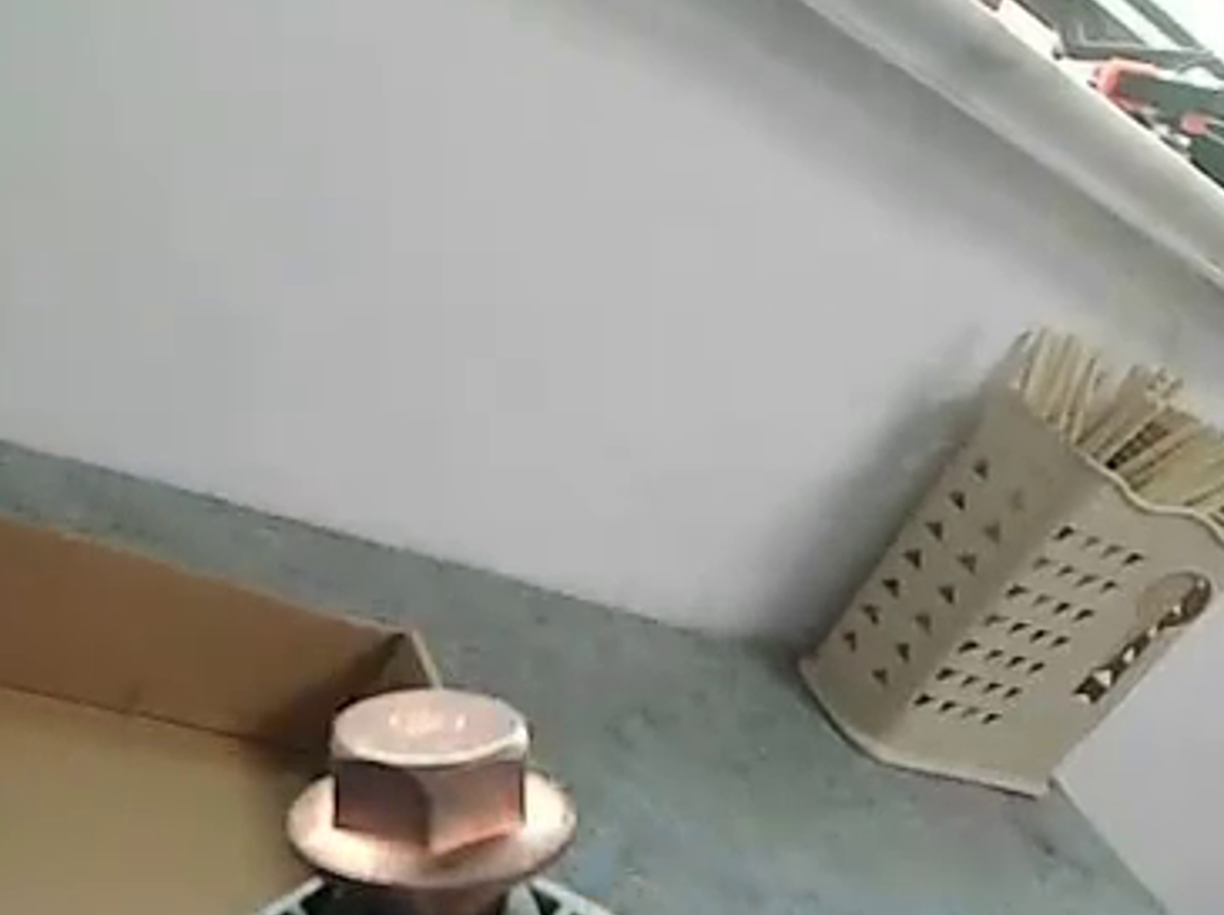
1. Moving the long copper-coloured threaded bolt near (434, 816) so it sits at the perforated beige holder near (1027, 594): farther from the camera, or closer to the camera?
Farther
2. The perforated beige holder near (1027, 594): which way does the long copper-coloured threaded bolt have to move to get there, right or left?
Right
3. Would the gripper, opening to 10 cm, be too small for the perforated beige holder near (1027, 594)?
Yes
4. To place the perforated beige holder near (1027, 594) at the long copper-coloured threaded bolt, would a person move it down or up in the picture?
Down
